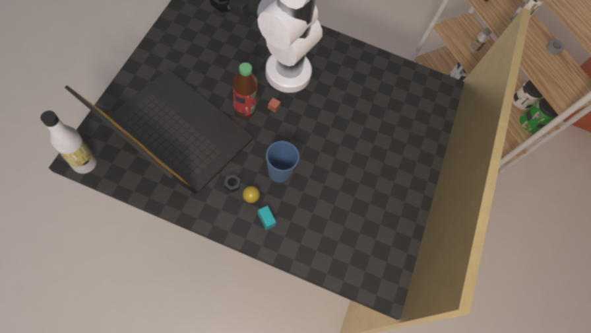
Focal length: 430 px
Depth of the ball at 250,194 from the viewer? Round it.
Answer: 108 centimeters.
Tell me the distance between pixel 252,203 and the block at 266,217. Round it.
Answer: 7 centimeters.
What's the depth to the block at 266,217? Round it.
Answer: 107 centimeters.
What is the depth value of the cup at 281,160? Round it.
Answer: 115 centimeters.
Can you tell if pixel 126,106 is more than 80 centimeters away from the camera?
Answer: Yes.
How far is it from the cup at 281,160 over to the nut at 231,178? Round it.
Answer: 14 centimeters.
